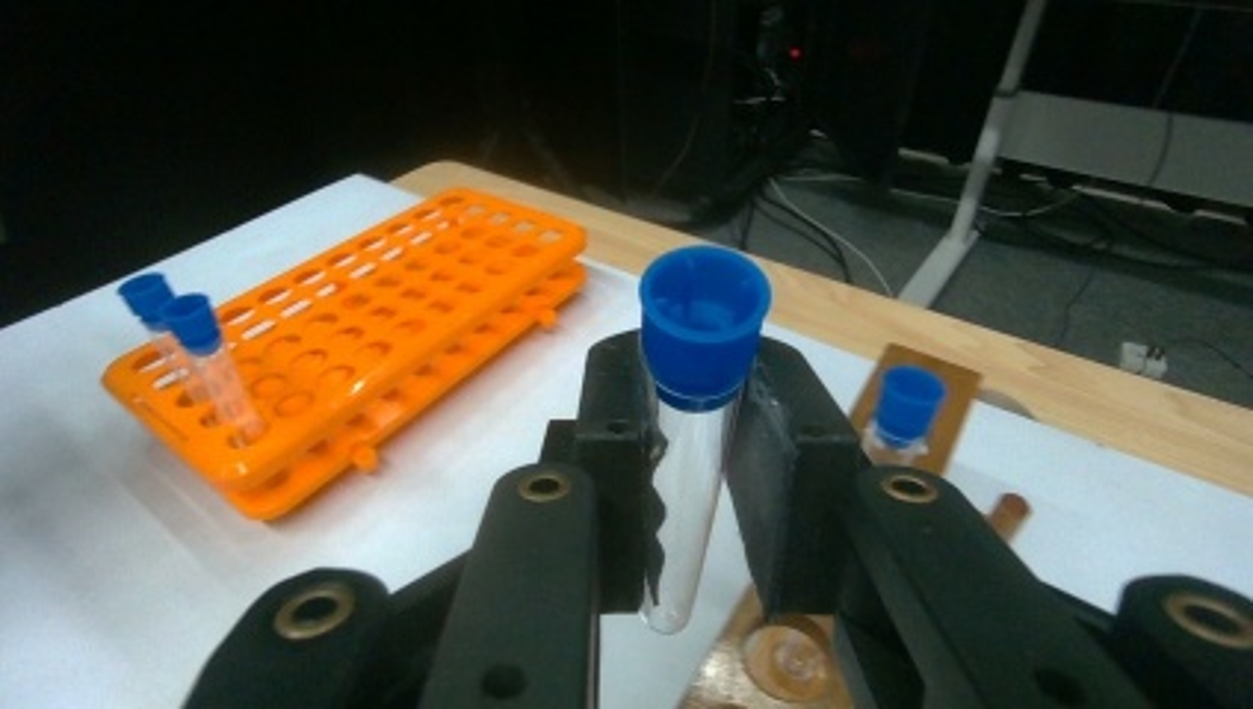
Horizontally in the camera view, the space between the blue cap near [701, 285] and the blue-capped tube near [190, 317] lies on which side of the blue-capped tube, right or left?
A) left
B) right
B
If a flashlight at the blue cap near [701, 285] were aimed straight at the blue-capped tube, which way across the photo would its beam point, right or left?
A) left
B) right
A
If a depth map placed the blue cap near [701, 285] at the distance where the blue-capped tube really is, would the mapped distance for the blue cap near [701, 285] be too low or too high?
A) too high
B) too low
A
